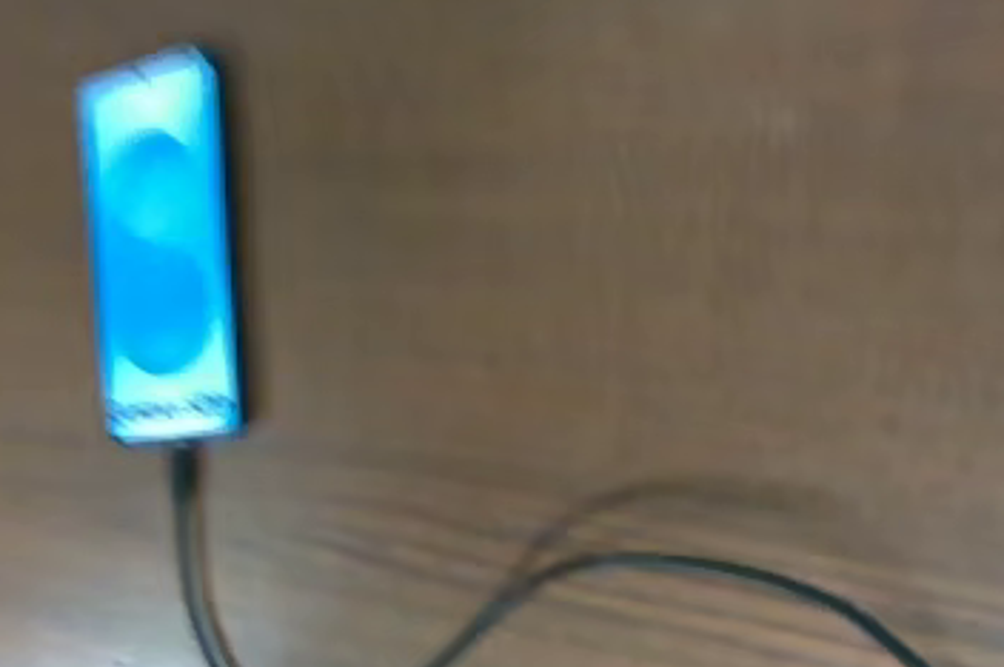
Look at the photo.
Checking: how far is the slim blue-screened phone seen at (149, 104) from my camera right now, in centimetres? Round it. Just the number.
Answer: 39
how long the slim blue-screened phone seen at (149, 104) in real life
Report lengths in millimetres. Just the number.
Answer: 163
